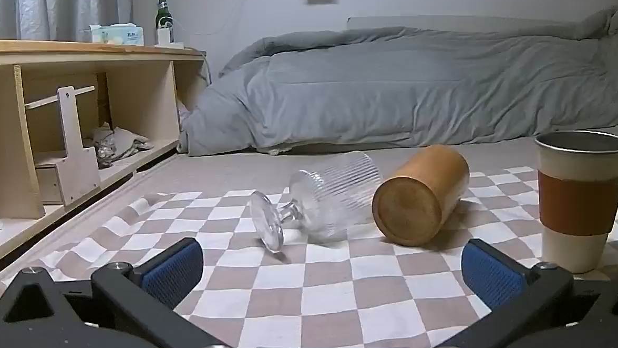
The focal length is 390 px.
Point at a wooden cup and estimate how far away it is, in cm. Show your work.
Pixel: (410, 206)
Endpoints: (397, 169), (446, 218)
Size in the image = √((446 − 397)² + (218 − 169)²) = 69 px
True size ≈ 6.2 cm
Distance from the camera = focal length × true size ÷ size in the image = 390 × 6.2 ÷ 69 = 35.0 cm
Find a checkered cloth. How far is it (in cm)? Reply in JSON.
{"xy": [360, 291], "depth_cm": 28.3}
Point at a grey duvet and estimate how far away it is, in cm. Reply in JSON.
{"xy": [390, 85], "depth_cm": 113.2}
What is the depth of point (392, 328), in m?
0.24
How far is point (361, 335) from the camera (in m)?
0.23
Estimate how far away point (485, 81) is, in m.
1.16
